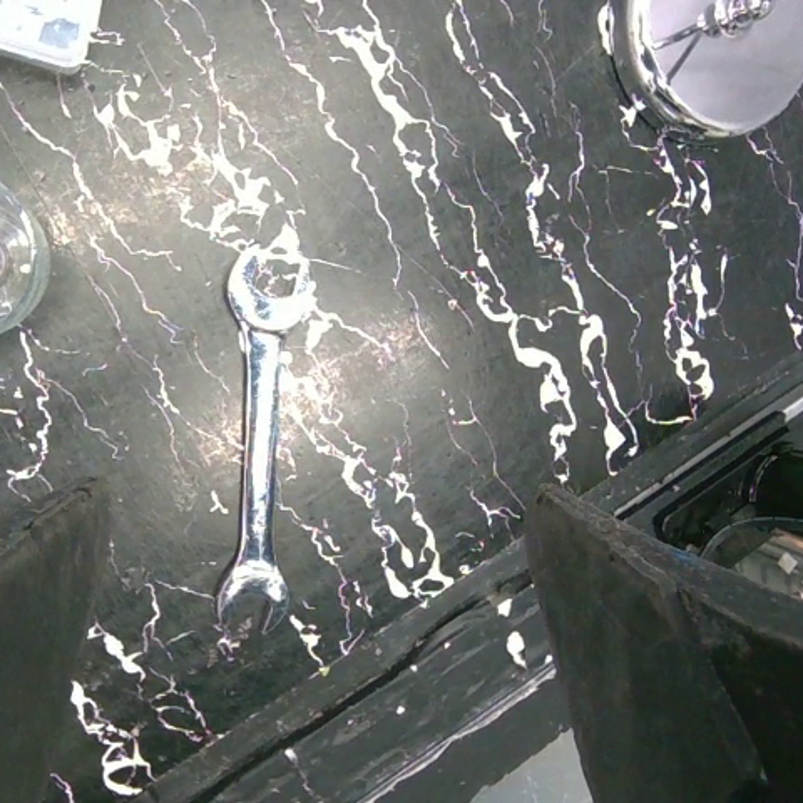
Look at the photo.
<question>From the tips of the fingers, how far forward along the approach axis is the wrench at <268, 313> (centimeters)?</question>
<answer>21.3 cm</answer>
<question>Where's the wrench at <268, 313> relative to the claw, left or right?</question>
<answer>left</answer>
